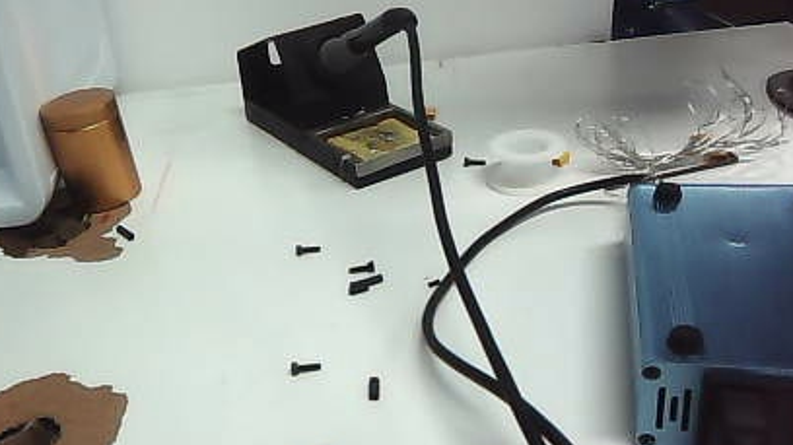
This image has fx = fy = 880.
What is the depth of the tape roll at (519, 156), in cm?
52.0
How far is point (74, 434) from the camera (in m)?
0.38
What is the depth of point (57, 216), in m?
0.56
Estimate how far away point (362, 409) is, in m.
0.38
